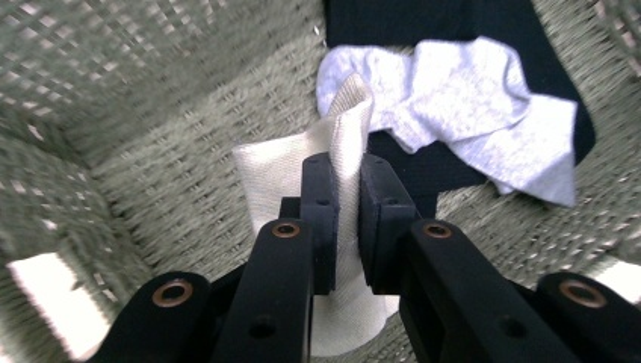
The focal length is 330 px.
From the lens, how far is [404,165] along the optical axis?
0.220 metres

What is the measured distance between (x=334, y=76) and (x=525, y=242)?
0.589 ft

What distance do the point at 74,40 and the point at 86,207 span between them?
9.2cm

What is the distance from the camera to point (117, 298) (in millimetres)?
166

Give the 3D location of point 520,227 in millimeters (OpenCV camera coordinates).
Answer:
(147, 34, 239)

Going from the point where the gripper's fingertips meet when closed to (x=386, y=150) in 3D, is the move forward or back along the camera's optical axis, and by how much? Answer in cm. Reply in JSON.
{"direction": "forward", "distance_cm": 10.8}

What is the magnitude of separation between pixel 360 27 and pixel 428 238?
0.647ft

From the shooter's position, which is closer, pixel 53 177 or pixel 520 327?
pixel 520 327

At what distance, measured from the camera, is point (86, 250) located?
16.8 centimetres

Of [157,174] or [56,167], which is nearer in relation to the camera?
[56,167]

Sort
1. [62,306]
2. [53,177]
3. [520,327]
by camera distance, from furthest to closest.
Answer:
1. [53,177]
2. [62,306]
3. [520,327]

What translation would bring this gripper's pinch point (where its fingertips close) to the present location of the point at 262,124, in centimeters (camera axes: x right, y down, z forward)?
(-5.1, -4.2, 11.8)

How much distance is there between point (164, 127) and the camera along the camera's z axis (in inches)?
8.81

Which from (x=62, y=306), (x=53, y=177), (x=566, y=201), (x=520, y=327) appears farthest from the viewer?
(x=566, y=201)

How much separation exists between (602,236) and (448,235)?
179 mm

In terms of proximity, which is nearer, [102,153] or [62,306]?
[62,306]

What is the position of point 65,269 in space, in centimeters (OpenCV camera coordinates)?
(-11.6, 4.0, 14.8)

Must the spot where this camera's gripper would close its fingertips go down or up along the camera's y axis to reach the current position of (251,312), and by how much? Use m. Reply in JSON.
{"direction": "down", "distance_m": 0.019}

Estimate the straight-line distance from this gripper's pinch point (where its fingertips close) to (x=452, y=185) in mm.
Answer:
142

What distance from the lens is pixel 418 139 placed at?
21.7cm

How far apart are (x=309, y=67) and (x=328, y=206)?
0.176 metres

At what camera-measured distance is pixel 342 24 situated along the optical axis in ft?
0.746

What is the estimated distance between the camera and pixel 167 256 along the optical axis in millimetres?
221

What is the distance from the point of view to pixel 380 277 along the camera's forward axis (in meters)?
0.083

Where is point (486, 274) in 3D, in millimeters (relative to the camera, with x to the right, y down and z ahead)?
(31, 17, 61)

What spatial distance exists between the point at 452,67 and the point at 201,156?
18.4 centimetres

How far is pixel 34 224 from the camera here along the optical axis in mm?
146
